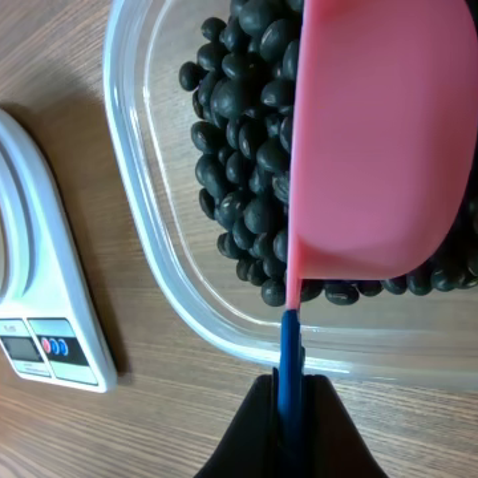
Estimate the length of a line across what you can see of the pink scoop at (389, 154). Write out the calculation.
True span: about 3.7 cm
Opposite edges: (293, 151), (471, 158)
Span in the image = sqrt((471 - 293)^2 + (158 - 151)^2) = 178 px
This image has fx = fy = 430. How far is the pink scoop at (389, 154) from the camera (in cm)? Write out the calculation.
Depth = focal length * true span / span in the image = 430 * 3.7 / 178 = 8.9 cm
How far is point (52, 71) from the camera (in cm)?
26.8
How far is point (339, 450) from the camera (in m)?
0.062
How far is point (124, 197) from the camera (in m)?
0.259
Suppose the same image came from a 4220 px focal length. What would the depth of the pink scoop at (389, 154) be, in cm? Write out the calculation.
Depth = focal length * true span / span in the image = 4220 * 3.7 / 178 = 87.7 cm
